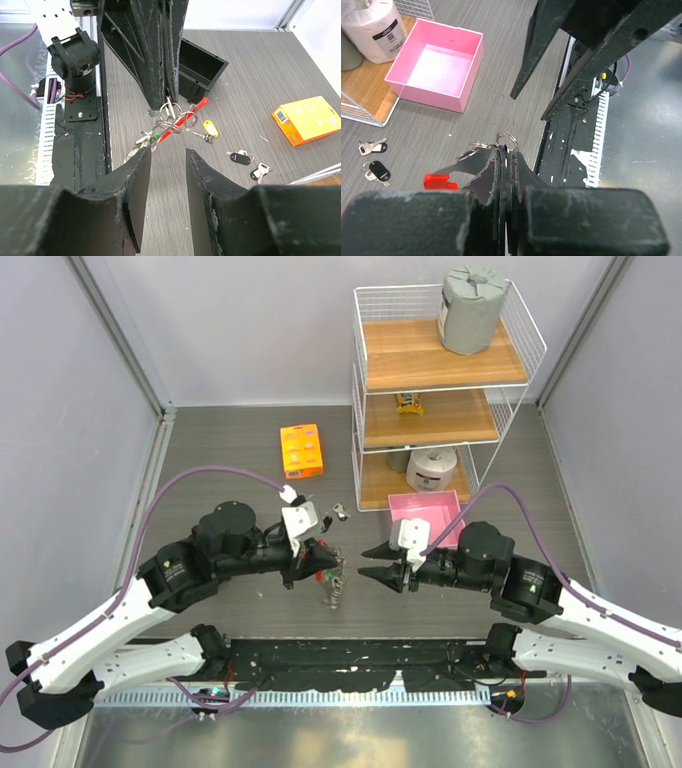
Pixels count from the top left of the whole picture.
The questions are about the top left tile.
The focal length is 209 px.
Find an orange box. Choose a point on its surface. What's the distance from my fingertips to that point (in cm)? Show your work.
Where the fingertips would meet: at (167, 153), depth ≈ 14.9 cm
Orange box: at (306, 120), depth ≈ 51.7 cm
Ahead = object depth − fingertip depth = 51.7 − 14.9 = 36.8 cm
Right of the fingertips ≈ 34.3 cm
Down from the fingertips ≈ -3.7 cm
Straight-line distance = √(ahead² + right² + down²) = √(36.8² + 34.3² + (-3.7)²) = 50.4 cm
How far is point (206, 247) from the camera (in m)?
0.076
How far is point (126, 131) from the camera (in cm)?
47.3
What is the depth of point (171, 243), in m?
0.374
